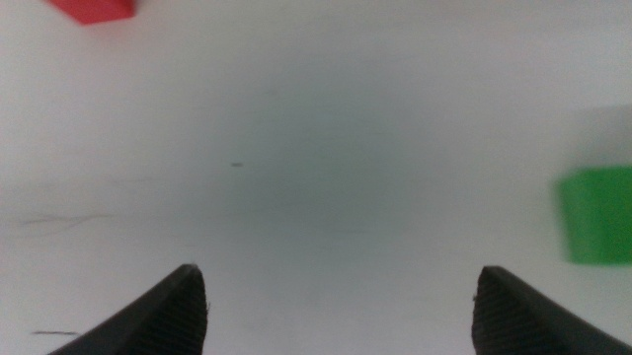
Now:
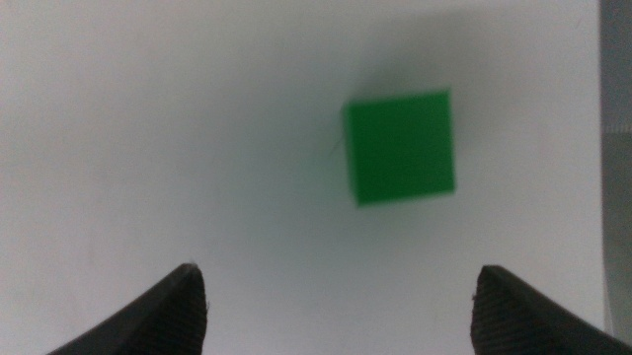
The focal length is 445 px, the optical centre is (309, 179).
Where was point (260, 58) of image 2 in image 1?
[472, 133]
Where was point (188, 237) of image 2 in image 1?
[395, 290]
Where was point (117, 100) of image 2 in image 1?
[344, 164]
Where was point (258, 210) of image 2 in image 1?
[465, 271]
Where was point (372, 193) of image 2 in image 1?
[607, 251]
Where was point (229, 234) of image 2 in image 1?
[435, 291]
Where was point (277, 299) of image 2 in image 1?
out of view
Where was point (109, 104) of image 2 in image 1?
[337, 167]
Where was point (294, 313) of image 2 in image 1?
out of view
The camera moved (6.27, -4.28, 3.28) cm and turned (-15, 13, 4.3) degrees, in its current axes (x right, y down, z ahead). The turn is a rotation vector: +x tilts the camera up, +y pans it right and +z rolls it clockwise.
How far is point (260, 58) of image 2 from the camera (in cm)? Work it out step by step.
Match in image 1: (472, 133)
Lens distortion: small
Without the rotation = (472, 133) rotated by (15, -13, -4.3) degrees = (363, 6)
Shift in x = 363 - 260 = 103 px
Pixels from centre = 363 - 309 = 54 px
Depth = (focal length * move right - pixels from centre * move ahead) / shift = (445 * 6.27 - 54 * 3.28) / 103 = (2790.15 - 177.12) / 103 = 2613.03 / 103 = 25.4 cm
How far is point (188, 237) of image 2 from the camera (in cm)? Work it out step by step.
Match in image 1: (395, 290)
Lens distortion: small
Without the rotation = (395, 290) rotated by (15, -13, -4.3) degrees = (295, 167)
Shift in x = 295 - 188 = 107 px
Pixels from centre = 295 - 309 = -14 px
Depth = (focal length * move right - pixels from centre * move ahead) / shift = (445 * 6.27 - (-14) * 3.28) / 107 = (2790.15 - (-45.92)) / 107 = 2836.07 / 107 = 26.5 cm
